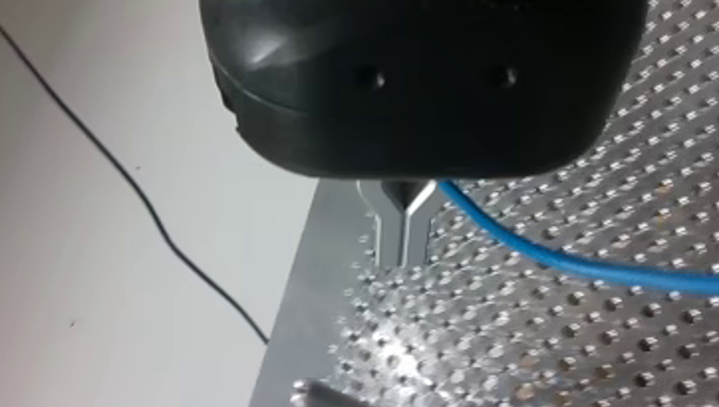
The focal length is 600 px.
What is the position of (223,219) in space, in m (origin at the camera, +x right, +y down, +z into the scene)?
(-0.301, 0.035, 1.330)

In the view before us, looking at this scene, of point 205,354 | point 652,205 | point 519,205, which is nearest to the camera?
point 652,205

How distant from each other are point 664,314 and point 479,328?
4.03 inches

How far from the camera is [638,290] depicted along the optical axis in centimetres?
34.8

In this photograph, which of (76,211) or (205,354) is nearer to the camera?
(205,354)

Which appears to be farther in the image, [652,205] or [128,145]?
[128,145]

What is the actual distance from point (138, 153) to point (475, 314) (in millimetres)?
1295

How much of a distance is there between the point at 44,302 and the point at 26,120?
59.5 centimetres

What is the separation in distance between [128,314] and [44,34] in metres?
1.032

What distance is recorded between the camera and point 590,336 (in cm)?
34.5

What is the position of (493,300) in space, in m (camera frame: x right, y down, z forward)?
(0.083, 0.060, 0.372)

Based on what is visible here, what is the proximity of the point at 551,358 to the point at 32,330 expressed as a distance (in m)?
1.354

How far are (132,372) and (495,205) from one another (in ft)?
3.486

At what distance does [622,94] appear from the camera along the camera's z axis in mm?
407

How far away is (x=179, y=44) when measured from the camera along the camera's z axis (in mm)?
1618

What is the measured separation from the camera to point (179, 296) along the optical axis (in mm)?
1272

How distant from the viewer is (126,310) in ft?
4.282

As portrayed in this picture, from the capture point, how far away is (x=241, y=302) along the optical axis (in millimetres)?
1224

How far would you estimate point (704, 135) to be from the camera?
0.375m

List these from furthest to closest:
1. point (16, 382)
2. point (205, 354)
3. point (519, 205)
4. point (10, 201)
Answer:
point (10, 201)
point (16, 382)
point (205, 354)
point (519, 205)

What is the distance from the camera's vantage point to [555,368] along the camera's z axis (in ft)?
1.128

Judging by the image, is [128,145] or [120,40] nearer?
[128,145]

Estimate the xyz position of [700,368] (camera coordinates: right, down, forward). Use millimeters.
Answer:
(181, 88, 320)
